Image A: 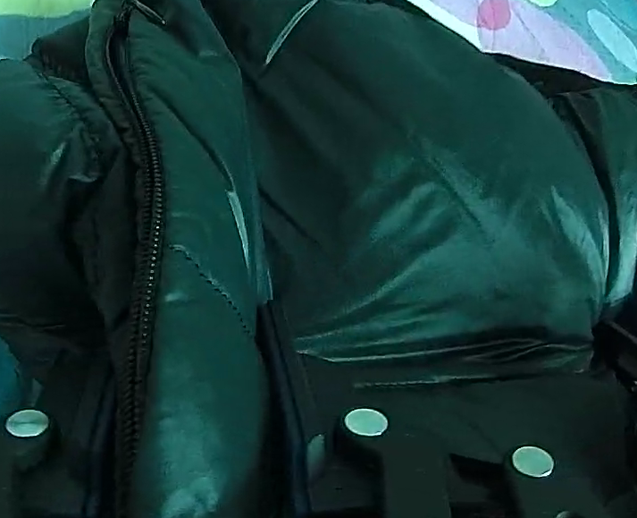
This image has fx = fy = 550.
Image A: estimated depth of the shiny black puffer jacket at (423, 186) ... 16.0 centimeters
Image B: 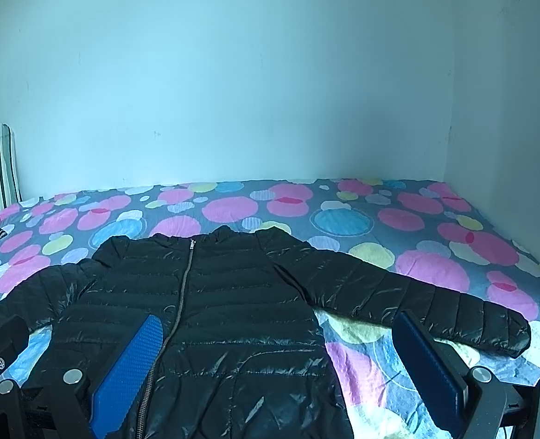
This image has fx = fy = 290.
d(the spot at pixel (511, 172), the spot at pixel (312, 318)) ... 78.7 centimeters
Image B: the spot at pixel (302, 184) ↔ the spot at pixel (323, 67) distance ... 41.6 centimeters
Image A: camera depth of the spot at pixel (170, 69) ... 12.1 centimeters
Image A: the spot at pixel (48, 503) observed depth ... 6.2 centimeters
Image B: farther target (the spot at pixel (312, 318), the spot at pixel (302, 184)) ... the spot at pixel (302, 184)
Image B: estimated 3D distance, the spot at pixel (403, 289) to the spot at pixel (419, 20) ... 99.0 centimeters
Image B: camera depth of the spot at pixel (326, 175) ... 100.3 centimeters
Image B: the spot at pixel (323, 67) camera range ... 85.4 centimeters
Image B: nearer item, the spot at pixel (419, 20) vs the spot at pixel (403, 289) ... the spot at pixel (403, 289)
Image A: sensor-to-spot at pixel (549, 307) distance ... 19.1 centimeters
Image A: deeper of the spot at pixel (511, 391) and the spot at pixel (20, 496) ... the spot at pixel (511, 391)
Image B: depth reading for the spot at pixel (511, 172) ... 63.8 centimeters
